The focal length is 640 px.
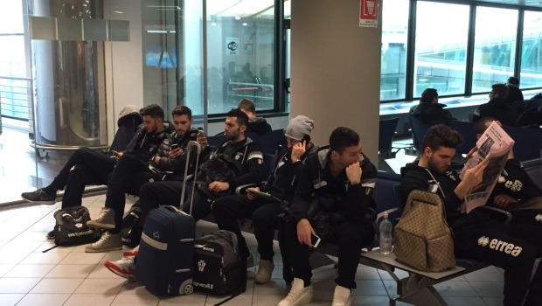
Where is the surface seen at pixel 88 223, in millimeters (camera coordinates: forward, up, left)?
(5223, -576, 1491)

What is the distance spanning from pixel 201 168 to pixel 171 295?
114 cm

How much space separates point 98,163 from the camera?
230 inches

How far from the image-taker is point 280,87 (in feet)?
35.9

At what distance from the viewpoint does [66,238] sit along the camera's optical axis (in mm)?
5398

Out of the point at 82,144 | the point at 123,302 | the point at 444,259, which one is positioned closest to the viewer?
the point at 444,259

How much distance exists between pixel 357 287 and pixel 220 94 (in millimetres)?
6201

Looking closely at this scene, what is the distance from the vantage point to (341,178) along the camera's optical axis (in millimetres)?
4031

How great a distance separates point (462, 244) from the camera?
3.70 meters

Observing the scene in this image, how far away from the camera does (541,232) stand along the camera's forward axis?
12.4 feet

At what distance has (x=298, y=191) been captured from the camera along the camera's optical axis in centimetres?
412

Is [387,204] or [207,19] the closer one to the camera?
[387,204]

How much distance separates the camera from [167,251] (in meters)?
4.10

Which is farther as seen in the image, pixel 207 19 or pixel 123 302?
pixel 207 19

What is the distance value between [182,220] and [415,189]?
151 centimetres

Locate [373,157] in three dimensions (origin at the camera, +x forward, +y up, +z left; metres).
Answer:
(5.99, -0.05, -0.96)

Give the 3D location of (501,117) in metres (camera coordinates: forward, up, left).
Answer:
(8.16, 0.45, -2.95)

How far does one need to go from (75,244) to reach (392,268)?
291cm

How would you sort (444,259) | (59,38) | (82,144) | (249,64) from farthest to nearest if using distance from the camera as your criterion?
(249,64) > (82,144) > (59,38) > (444,259)

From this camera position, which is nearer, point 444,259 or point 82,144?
point 444,259

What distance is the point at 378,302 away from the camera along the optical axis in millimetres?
4148

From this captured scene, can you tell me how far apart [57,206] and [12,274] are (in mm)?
2060

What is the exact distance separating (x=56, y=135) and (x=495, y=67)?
1134 centimetres
